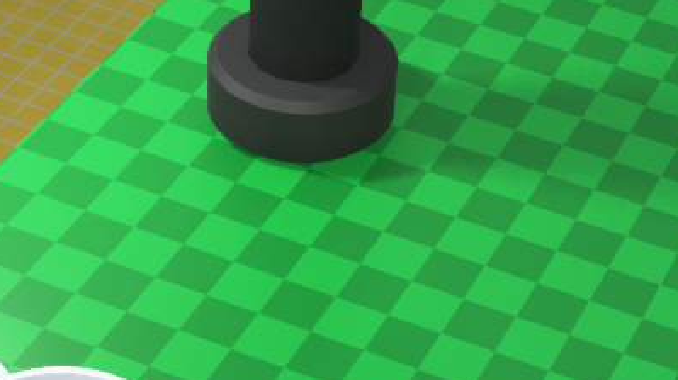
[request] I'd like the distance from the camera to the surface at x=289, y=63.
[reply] It's 95.7 centimeters away.
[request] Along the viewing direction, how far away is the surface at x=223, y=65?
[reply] Roughly 97.0 centimeters.
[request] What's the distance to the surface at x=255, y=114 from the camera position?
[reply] 95.7 centimeters or so.
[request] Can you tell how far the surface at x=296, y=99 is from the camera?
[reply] Roughly 95.3 centimeters.
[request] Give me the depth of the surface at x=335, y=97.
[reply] Around 95.5 centimeters.
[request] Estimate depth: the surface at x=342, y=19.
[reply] I'd estimate 94.9 centimeters.
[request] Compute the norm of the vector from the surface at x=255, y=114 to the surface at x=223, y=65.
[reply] About 3.0 centimeters, straight-line.
